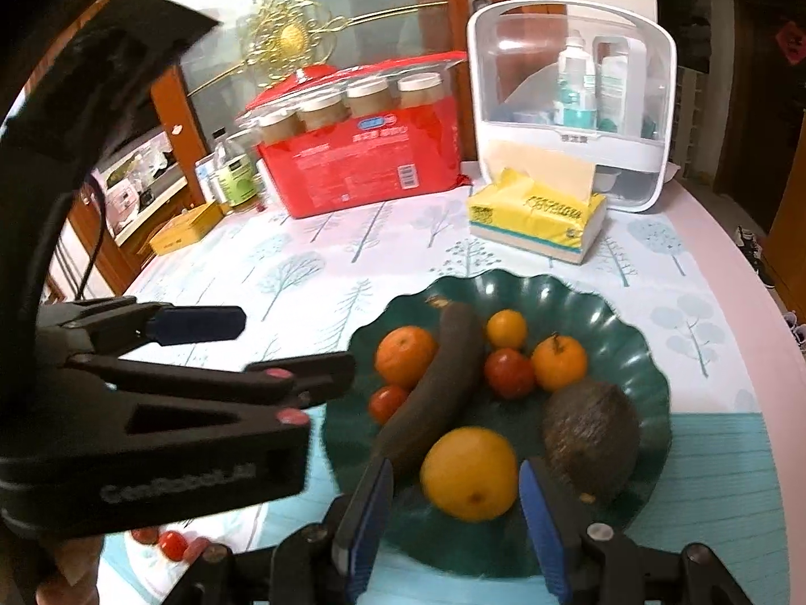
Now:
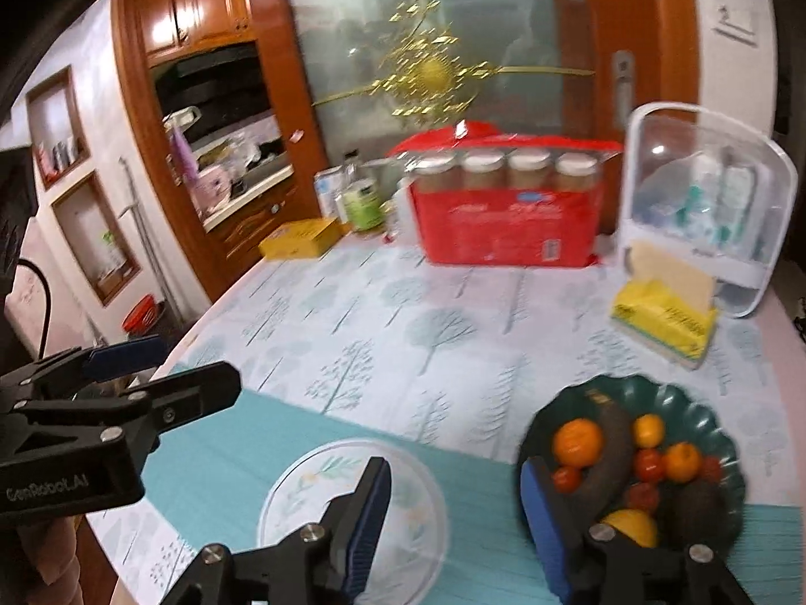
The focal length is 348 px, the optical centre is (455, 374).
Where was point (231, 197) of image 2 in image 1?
[140, 208]
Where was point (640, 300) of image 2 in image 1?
[497, 195]
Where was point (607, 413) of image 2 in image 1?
[446, 316]
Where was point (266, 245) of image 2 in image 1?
[155, 242]
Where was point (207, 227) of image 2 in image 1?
[119, 241]
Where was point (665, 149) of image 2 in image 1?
[512, 43]
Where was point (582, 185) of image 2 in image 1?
[426, 99]
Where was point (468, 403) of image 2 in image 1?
[301, 339]
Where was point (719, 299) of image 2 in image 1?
[611, 195]
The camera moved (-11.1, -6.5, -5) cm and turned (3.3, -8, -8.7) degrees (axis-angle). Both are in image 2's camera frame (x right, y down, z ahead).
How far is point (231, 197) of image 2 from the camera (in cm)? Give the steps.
Match in image 1: (140, 208)
Lens distortion: too large to triangulate
Depth ≈ 120.4 cm
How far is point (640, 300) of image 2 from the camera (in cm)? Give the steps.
Match in image 1: (497, 195)
Lens distortion: too large to triangulate
Depth ≈ 37.9 cm
